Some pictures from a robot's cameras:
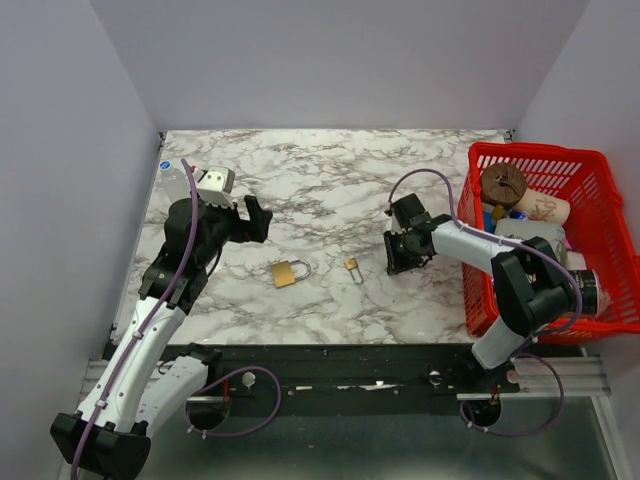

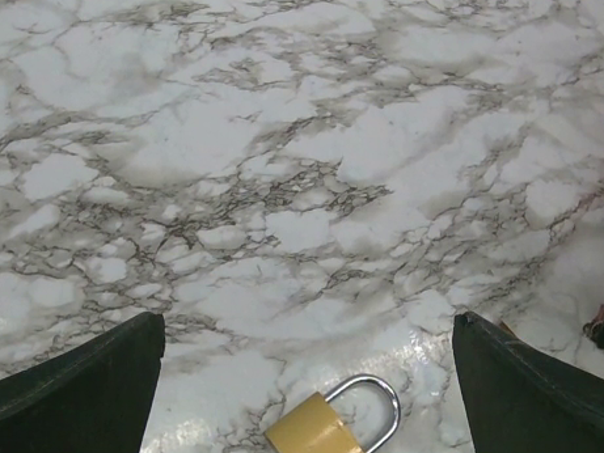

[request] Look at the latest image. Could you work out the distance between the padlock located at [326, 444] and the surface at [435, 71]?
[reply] approximately 41.3 cm
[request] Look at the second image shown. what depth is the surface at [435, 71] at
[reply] approximately 57.2 cm
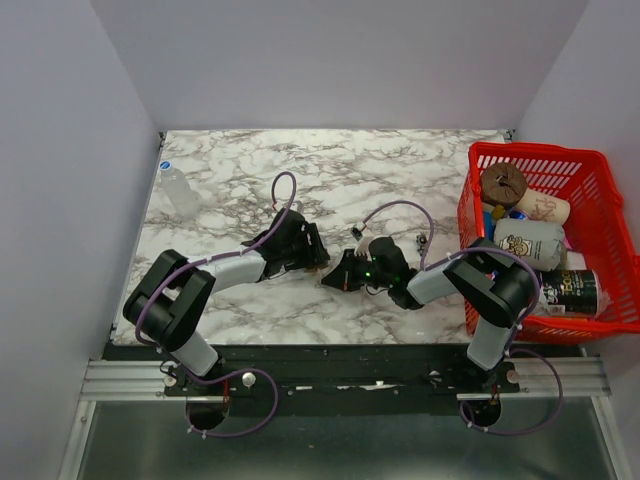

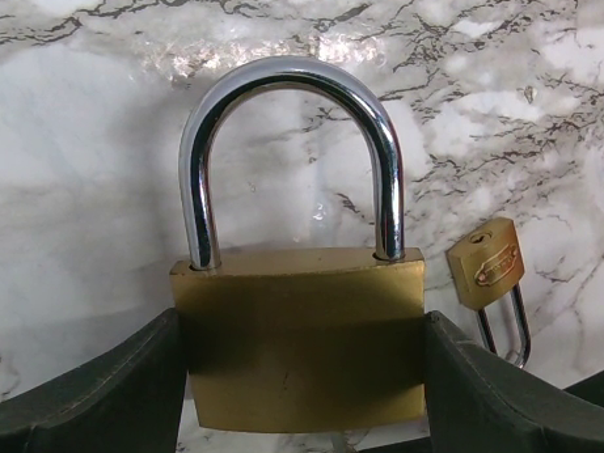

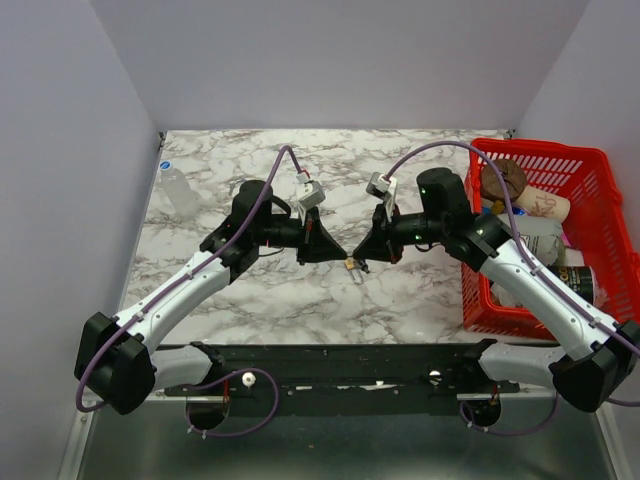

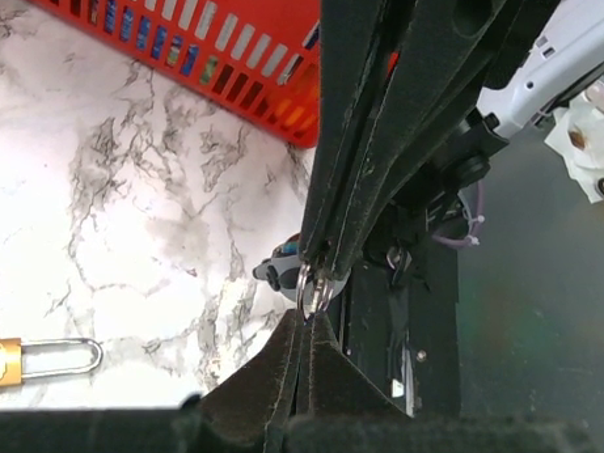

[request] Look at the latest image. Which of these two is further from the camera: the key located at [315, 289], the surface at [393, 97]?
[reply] the key located at [315, 289]
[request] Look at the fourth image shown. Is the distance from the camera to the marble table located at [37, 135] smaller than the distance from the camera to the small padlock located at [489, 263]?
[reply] yes
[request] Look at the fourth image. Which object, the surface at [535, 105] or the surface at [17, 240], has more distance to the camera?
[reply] the surface at [535, 105]
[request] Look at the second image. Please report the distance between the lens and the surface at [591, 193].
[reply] approximately 52.9 cm
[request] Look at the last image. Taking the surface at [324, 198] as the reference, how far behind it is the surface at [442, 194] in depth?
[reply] approximately 36.8 cm
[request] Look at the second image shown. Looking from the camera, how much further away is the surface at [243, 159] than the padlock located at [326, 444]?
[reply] approximately 12.3 cm
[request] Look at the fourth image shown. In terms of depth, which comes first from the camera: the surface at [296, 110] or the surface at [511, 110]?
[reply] the surface at [296, 110]
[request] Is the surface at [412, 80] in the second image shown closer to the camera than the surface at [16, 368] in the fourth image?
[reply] no
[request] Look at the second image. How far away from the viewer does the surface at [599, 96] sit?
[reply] approximately 60.0 cm
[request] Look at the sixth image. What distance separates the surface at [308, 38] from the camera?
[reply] approximately 41.6 cm
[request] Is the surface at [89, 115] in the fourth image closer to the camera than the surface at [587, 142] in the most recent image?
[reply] yes
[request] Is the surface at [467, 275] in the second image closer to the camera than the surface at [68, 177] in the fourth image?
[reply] no
